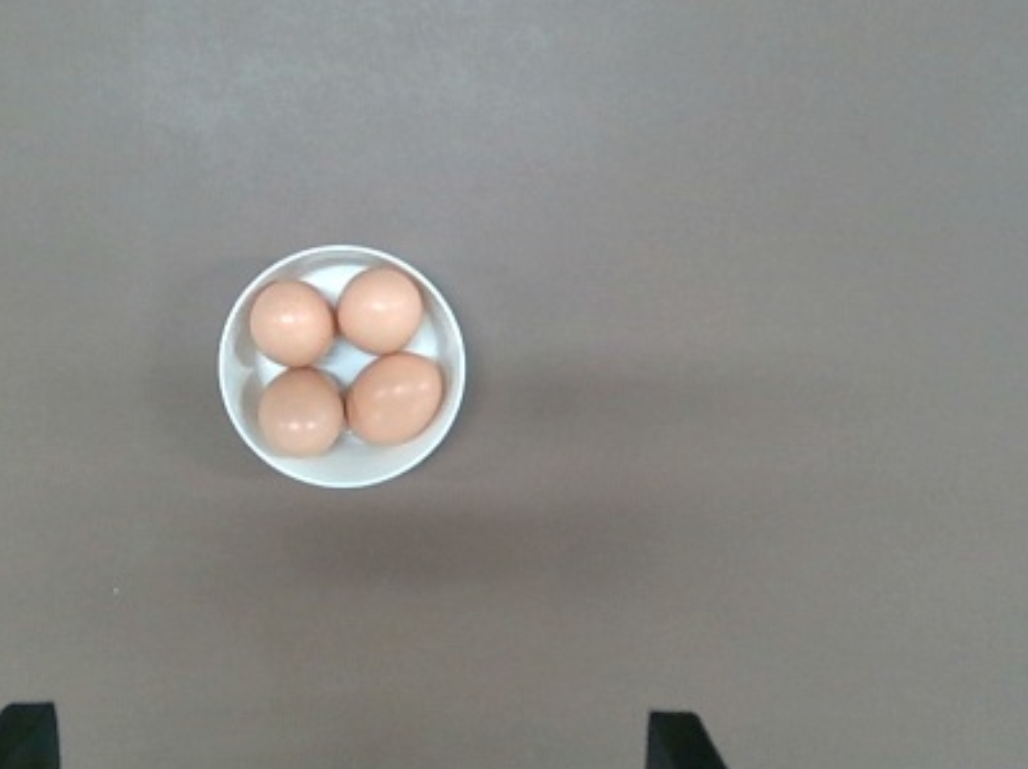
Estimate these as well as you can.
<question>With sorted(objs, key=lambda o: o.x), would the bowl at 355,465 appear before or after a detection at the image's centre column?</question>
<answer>Before.</answer>
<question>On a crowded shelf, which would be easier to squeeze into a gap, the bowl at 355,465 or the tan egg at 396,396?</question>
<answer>The tan egg.</answer>
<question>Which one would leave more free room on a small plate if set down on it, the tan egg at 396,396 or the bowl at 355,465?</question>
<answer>The tan egg.</answer>
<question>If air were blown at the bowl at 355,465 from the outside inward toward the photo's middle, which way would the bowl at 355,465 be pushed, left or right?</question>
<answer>Right.</answer>
